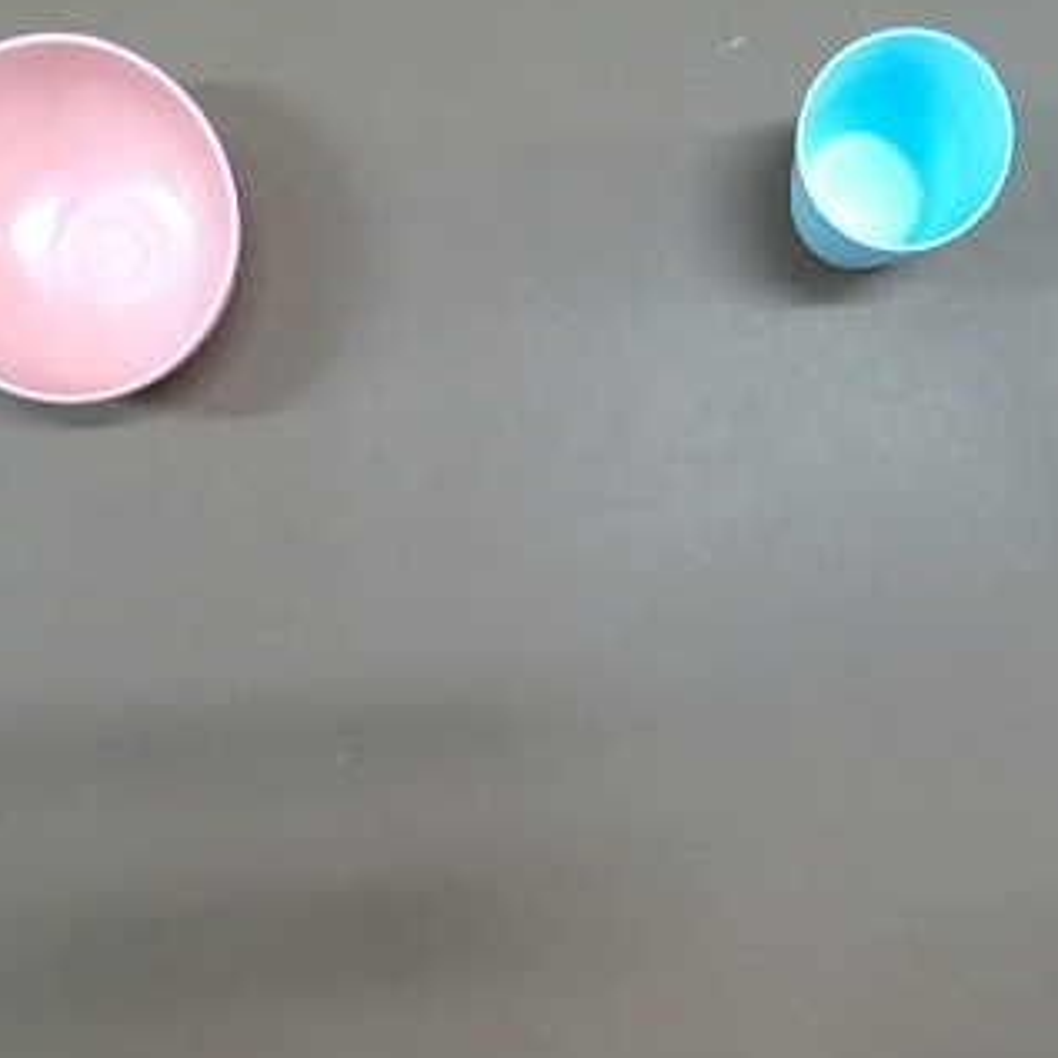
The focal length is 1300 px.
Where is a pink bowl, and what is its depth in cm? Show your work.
Location: (61, 221)
Edge pixels: (63, 35), (63, 405)
Size in pixels = 405 - 35 = 370 px
True size: about 13.7 cm
Depth = focal length * true size / size in pixels = 1300 * 13.7 / 370 = 48.1 cm
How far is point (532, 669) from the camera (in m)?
0.560
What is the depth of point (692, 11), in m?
0.527
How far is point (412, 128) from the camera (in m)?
0.533
